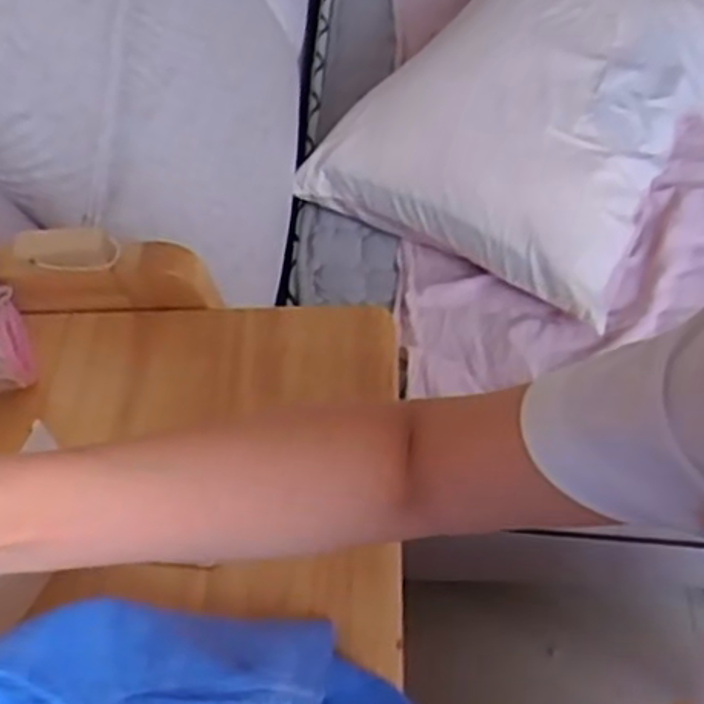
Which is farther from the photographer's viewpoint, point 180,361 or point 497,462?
point 180,361

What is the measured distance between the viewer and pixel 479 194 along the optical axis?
1.017 meters

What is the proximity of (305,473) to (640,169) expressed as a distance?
2.589 ft

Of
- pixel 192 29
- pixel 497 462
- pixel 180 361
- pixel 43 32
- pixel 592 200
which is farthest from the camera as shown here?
pixel 592 200

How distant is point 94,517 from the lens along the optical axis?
357mm

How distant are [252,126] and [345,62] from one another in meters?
0.419

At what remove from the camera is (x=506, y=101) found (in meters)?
1.076

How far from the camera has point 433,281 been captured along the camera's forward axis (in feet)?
3.502

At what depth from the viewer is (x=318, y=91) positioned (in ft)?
4.268

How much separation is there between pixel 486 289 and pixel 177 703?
73.5 centimetres

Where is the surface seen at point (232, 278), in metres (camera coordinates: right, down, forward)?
(-0.118, -0.073, 0.900)

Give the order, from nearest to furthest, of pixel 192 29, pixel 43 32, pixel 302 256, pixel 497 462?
1. pixel 497 462
2. pixel 43 32
3. pixel 192 29
4. pixel 302 256

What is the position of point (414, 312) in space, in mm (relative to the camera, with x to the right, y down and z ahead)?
(71, -46, 1037)

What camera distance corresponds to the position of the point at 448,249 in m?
1.081

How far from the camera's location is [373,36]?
136.3cm

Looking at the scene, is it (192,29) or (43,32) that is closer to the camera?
(43,32)

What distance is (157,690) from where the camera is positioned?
1.299ft

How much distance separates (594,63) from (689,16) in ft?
0.680

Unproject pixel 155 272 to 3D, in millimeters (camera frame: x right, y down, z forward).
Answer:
(-132, -54, 611)

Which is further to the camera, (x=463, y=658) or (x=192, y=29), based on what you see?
(x=463, y=658)

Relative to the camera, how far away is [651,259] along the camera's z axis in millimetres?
1071

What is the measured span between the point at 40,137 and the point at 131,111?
0.109 meters

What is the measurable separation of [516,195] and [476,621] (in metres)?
0.566
